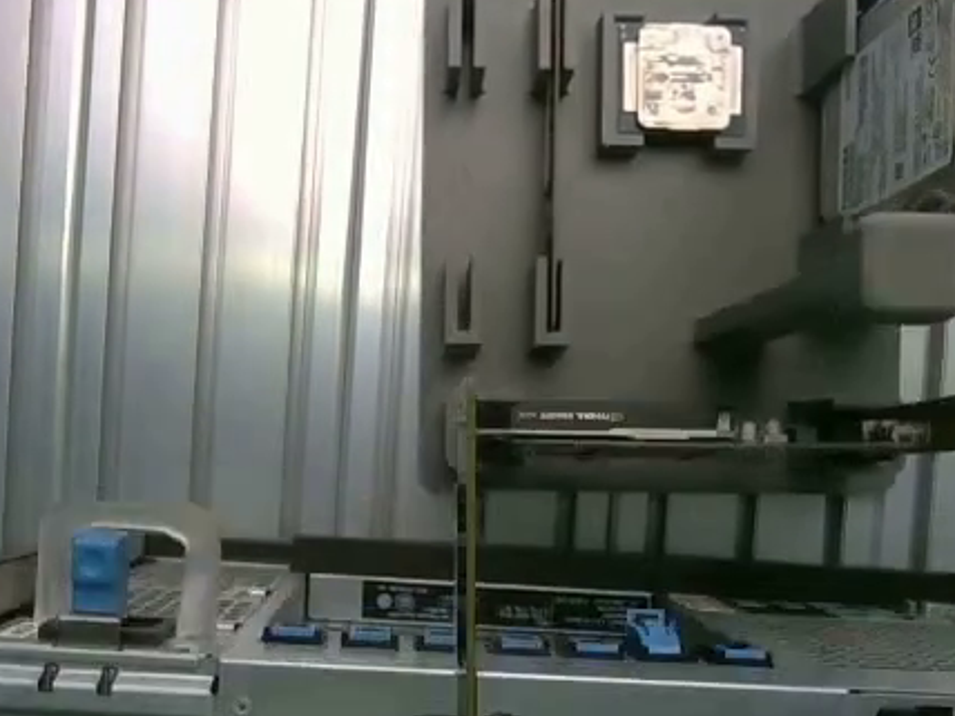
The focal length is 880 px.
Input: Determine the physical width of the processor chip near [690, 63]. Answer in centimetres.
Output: About 4.3 cm, judging by the image.
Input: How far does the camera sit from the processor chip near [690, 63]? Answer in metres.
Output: Looks like 0.357 m.
